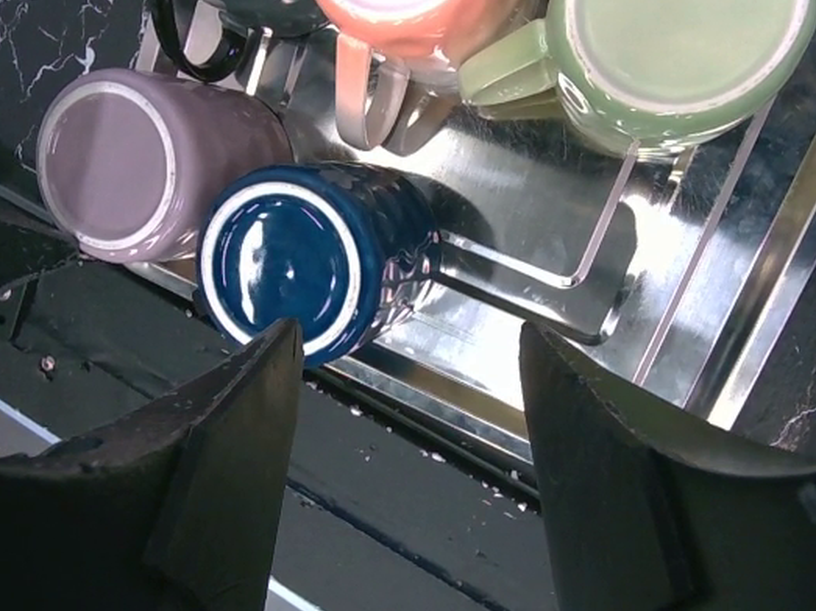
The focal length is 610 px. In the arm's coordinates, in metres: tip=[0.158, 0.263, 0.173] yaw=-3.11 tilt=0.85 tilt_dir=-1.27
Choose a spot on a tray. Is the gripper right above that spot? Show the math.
Tray: at (785, 298)
Spot straight below the gripper: (509, 274)
Offset right in the image ≈ 0.121 m
Offset up in the image ≈ -0.008 m
Image right, in the arm's axes = (cos(yaw), sin(yaw)) = (cos(-3.11), sin(-3.11)) = (-1.000, -0.032)
Image up, in the arm's axes = (-sin(yaw), cos(yaw)) = (0.032, -1.000)
Move = offset right * image right + offset up * image up = 0.121 * (-1.000, -0.032) + (-0.008) * (0.032, -1.000) = (-0.121, 0.004) m
Goal = tip + move = (0.158, 0.263) + (-0.121, 0.004) = (0.037, 0.267) m
Distance to move = sqrt((-0.121)^2 + 0.004^2) = 0.121 m
Lined up (within 0.02 m)? 0.121 >= 0.02, so no
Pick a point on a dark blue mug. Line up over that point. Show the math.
Dark blue mug: at (300, 259)
Spot straight below the gripper: (509, 274)
Offset right in the image ≈ -0.067 m
Offset up in the image ≈ 0.013 m
Image right, in the arm's axes = (cos(yaw), sin(yaw)) = (cos(-3.11), sin(-3.11)) = (-1.000, -0.032)
Image up, in the arm's axes = (-sin(yaw), cos(yaw)) = (0.032, -1.000)
Move = offset right * image right + offset up * image up = -0.067 * (-1.000, -0.032) + 0.013 * (0.032, -1.000) = (0.067, -0.011) m
Goal = tip + move = (0.158, 0.263) + (0.067, -0.011) = (0.225, 0.252) m
Distance to move = sqrt(0.067^2 + (-0.011)^2) = 0.068 m
Already lined up (within 0.02 m)? 0.068 >= 0.02, so no
